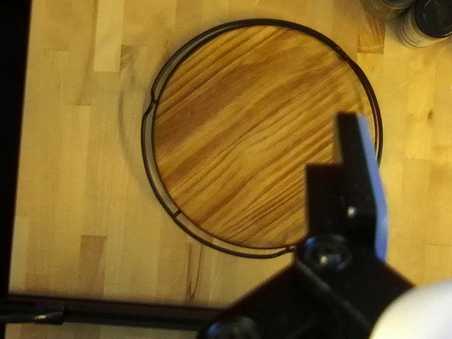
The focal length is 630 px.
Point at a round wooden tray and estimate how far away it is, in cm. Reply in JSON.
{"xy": [257, 84], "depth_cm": 64.8}
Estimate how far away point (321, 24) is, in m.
0.67
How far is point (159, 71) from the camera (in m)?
0.66
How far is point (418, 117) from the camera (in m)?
0.67
